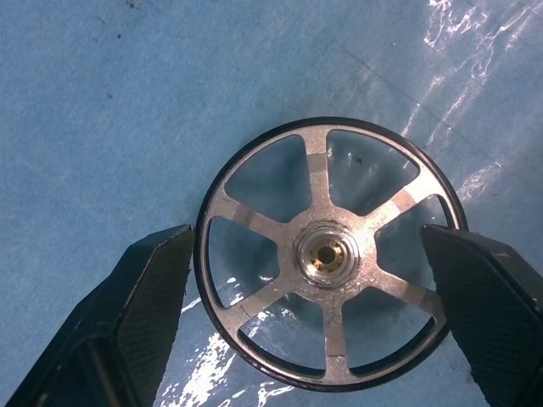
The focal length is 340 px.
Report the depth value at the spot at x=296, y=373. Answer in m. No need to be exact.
0.10 m.
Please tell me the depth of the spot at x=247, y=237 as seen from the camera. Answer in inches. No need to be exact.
5 in.
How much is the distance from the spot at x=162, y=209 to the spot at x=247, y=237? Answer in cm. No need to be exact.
3 cm.
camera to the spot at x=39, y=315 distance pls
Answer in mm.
134 mm.
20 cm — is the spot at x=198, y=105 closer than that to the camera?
Yep.
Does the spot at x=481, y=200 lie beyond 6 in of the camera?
Nope.
